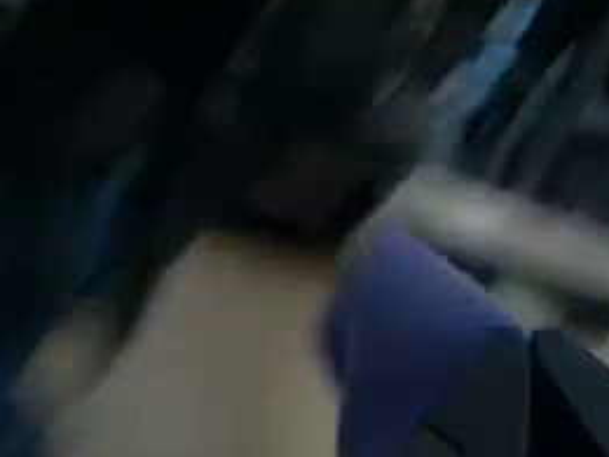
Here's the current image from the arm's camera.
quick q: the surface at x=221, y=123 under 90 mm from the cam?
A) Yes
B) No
B) No
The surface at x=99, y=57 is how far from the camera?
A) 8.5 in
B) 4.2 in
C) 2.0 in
A) 8.5 in
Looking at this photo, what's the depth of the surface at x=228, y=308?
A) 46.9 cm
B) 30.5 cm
A) 46.9 cm
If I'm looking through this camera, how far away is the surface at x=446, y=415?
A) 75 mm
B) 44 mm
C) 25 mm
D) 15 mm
A) 75 mm
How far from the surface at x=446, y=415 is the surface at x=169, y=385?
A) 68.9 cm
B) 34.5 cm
B) 34.5 cm
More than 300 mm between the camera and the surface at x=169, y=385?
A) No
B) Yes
B) Yes
